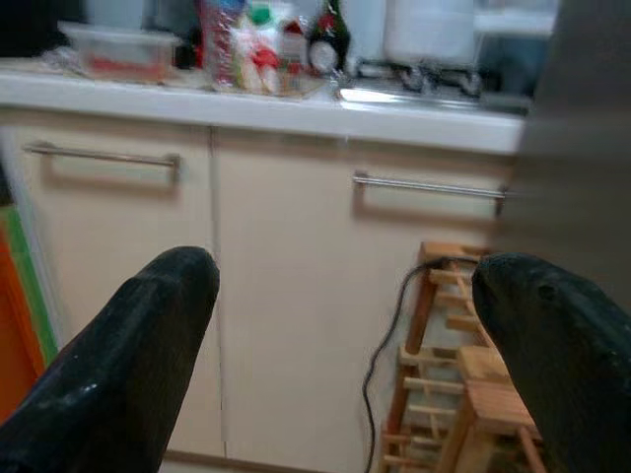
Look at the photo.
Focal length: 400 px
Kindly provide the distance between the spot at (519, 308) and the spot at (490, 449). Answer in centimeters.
27.3 centimeters
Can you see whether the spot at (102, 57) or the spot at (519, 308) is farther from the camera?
The spot at (102, 57)
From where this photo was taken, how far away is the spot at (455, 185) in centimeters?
49.7 centimeters
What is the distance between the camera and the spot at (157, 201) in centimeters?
54.8 centimeters
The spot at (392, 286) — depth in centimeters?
56.6 centimeters
